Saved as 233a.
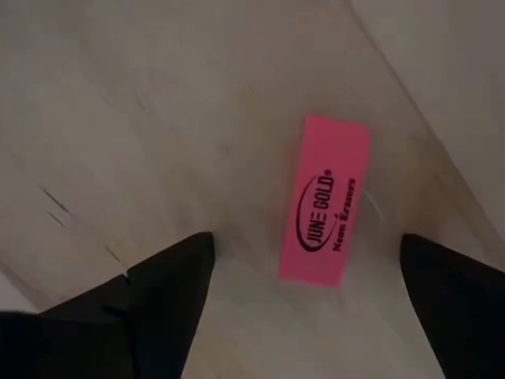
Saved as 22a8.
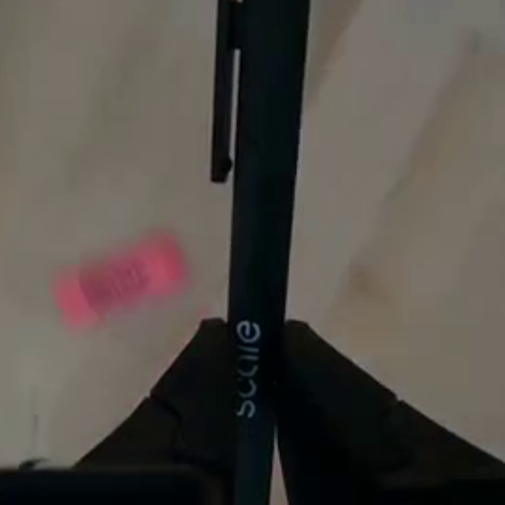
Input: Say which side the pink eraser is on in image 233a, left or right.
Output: right
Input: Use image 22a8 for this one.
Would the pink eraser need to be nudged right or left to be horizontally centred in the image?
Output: right
